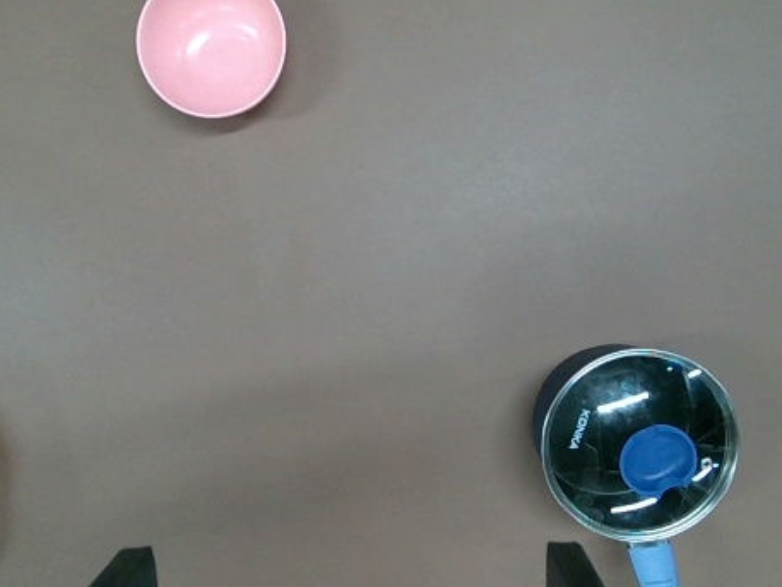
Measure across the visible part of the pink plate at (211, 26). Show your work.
Real span ≈ 13.5 cm
Edge pixels: (137, 41), (284, 41)
Span in the image = 284 − 137 = 147 px
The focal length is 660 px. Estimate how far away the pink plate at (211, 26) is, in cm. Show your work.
Distance from the camera = focal length × real span ÷ span in the image = 660 × 13.5 ÷ 147 = 60.6 cm
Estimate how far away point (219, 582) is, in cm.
67.5
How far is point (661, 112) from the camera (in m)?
0.628
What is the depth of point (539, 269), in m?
0.646
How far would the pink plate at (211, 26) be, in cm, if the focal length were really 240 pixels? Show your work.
Distance from the camera = focal length × real span ÷ span in the image = 240 × 13.5 ÷ 147 = 22.0 cm
